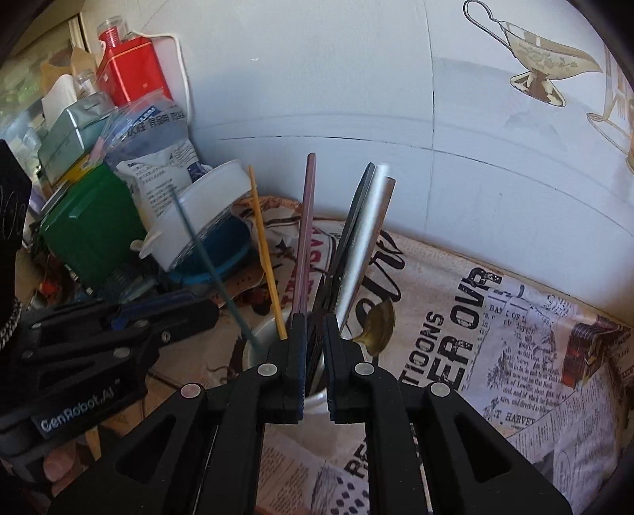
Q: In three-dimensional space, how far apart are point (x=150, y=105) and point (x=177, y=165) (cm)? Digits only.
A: 11.7
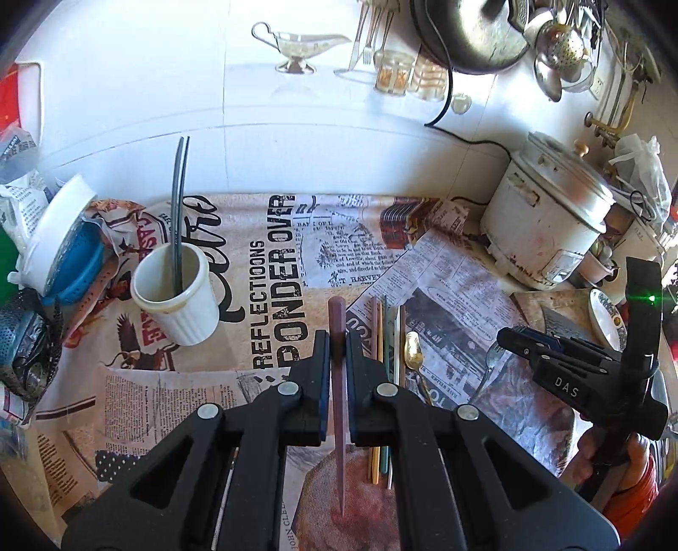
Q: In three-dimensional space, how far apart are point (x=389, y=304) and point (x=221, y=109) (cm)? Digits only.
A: 37.1
